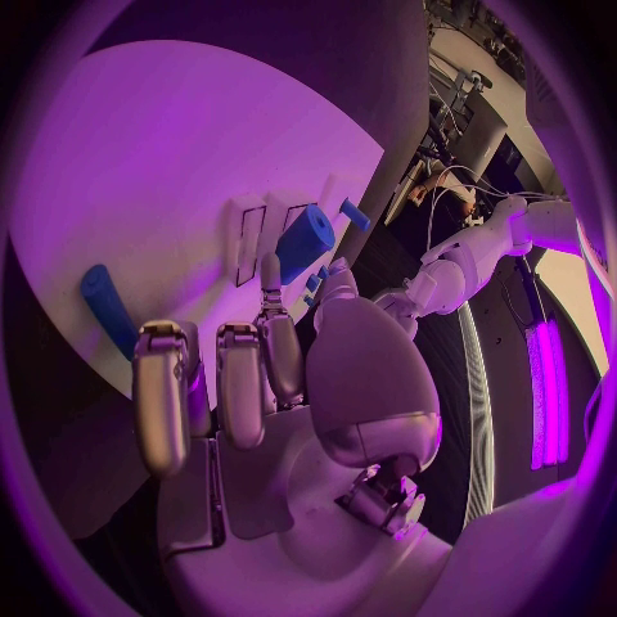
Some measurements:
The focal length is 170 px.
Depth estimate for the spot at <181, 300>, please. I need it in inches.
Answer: 4.0 inches
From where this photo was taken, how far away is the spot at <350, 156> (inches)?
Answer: 6.4 inches
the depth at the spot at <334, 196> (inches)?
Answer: 7.1 inches
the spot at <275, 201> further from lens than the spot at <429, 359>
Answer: no
